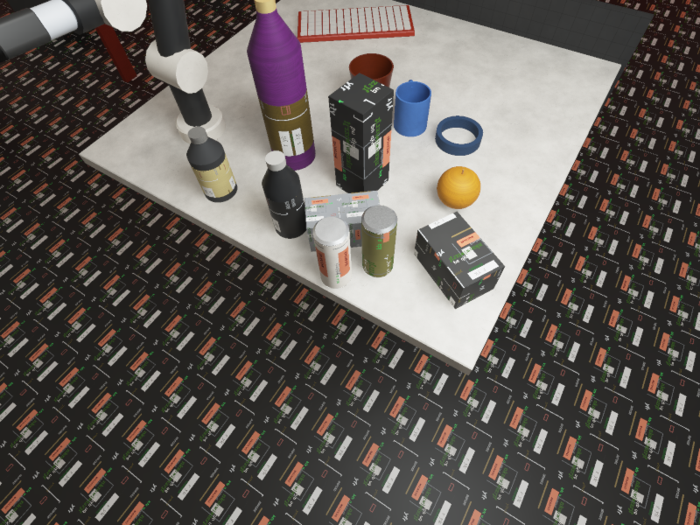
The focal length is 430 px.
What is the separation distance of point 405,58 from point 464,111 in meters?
0.235

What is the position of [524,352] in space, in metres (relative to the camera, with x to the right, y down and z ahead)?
(0.601, 0.309, 1.483)

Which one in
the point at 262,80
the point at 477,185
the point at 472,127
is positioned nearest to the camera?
the point at 262,80

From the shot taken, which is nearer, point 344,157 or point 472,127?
point 344,157

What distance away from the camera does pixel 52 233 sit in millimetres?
1835

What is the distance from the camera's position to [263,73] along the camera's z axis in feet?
2.262

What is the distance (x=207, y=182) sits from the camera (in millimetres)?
784

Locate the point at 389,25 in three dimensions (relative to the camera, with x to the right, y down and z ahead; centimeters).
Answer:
(10.3, -61.0, 111.1)

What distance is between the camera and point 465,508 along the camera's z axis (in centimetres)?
124.1

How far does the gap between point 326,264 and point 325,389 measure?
0.889 metres

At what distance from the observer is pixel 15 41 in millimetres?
530

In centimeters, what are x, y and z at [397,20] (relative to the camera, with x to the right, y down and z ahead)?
(12.4, -62.9, 112.1)

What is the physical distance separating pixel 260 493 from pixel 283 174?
1.039 metres

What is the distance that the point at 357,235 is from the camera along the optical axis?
736 mm

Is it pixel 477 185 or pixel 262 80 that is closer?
pixel 262 80

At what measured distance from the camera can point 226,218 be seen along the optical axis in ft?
2.659

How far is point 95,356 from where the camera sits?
1529 millimetres

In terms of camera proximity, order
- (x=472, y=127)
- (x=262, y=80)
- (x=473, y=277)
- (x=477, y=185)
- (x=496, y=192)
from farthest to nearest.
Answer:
(x=472, y=127), (x=496, y=192), (x=477, y=185), (x=262, y=80), (x=473, y=277)

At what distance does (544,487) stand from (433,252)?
0.998 metres

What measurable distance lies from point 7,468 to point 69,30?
1.380 meters

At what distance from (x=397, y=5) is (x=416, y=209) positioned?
2.284ft

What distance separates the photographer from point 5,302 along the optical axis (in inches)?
65.39
